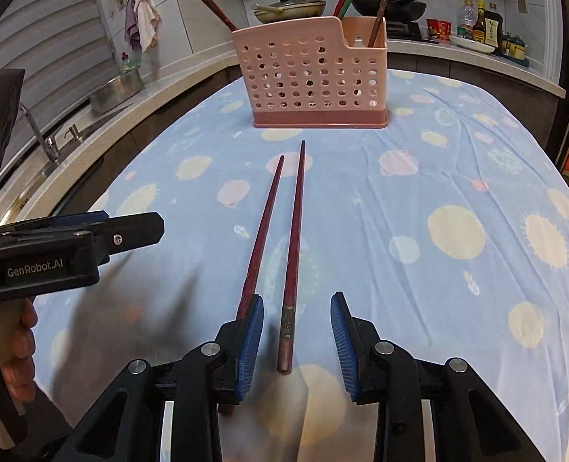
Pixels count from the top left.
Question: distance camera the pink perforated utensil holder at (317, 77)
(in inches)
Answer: 10.0

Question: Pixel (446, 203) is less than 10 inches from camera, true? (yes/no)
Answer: Yes

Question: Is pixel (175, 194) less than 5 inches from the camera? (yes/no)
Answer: No

